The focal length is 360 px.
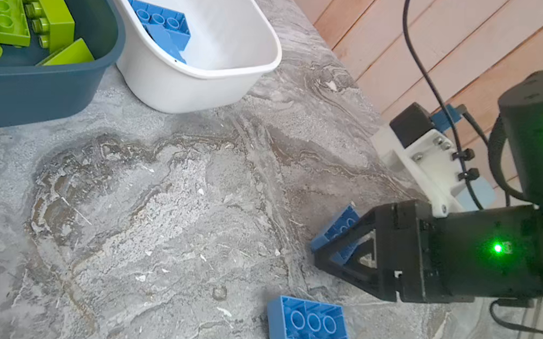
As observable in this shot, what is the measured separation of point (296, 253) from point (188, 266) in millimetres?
113

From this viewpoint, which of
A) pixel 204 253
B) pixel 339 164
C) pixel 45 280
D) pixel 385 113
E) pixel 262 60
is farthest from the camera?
pixel 385 113

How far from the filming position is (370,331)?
347 mm

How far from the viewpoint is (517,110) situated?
0.205 meters

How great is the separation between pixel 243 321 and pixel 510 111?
8.09 inches

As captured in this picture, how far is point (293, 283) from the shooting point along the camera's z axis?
0.321 metres

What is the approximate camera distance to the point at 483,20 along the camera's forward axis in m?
0.561

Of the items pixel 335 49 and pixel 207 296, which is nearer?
pixel 207 296

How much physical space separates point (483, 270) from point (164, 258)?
0.214 m

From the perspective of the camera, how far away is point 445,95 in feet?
1.996

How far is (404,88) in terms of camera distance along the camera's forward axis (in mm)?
637

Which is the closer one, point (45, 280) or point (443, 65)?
point (45, 280)

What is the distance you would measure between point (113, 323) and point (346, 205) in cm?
28.4

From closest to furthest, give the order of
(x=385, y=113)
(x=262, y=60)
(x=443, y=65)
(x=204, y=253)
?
(x=204, y=253)
(x=262, y=60)
(x=443, y=65)
(x=385, y=113)

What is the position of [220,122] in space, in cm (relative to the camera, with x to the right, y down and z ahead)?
(-5.5, -4.3, 37.2)

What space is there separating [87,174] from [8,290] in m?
0.093

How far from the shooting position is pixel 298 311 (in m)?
0.282

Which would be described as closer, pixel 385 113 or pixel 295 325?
pixel 295 325

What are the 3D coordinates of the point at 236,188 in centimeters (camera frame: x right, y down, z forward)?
(-3.5, 1.8, 33.8)

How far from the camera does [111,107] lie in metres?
0.299

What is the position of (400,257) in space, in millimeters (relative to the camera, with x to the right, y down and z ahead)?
(89, 60, 271)

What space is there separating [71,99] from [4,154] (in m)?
0.058

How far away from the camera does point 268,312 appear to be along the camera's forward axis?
11.07 inches
